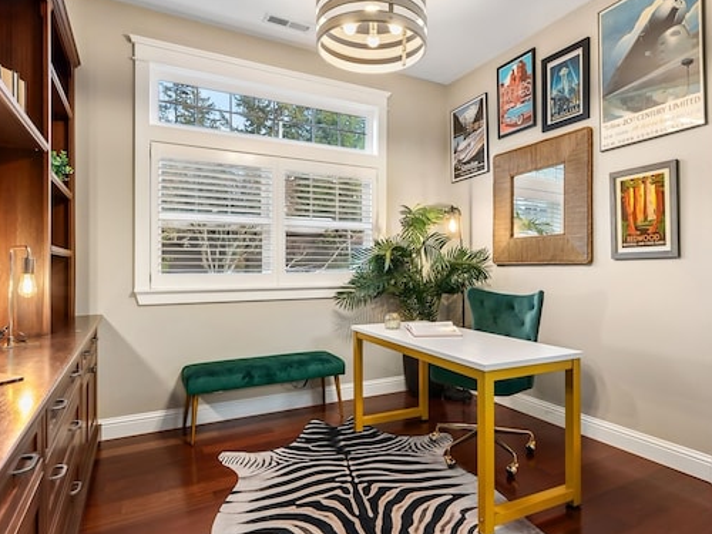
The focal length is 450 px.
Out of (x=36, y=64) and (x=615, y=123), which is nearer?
(x=36, y=64)

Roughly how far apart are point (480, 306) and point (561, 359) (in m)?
1.16

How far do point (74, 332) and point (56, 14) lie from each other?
1.63m

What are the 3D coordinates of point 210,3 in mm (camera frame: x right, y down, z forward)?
(-1025, -1868, 3247)

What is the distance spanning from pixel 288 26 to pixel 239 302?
85.9 inches

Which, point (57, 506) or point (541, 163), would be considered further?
point (541, 163)

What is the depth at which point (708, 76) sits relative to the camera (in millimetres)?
2364

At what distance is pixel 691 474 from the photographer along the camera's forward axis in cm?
239

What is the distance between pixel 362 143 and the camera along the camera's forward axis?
4.18 m

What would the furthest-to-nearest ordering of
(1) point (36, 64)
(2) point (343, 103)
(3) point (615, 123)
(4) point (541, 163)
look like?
(2) point (343, 103), (4) point (541, 163), (3) point (615, 123), (1) point (36, 64)

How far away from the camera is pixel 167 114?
345 centimetres

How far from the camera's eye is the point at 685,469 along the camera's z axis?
7.95 feet

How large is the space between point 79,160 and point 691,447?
422 centimetres

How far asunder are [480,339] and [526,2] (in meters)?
2.42

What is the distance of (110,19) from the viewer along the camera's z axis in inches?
128

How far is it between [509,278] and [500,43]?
1977 millimetres

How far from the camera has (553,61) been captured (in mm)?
3310

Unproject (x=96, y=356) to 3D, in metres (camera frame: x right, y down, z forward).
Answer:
(-1.62, 0.56, 2.89)

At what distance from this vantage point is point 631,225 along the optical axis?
2758 mm

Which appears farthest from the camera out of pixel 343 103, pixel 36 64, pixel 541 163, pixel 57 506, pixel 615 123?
pixel 343 103

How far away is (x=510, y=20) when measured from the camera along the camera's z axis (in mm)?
3345

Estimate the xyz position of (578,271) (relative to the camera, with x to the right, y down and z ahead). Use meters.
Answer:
(1.62, 0.03, 3.14)

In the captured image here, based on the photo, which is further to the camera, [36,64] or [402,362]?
[402,362]
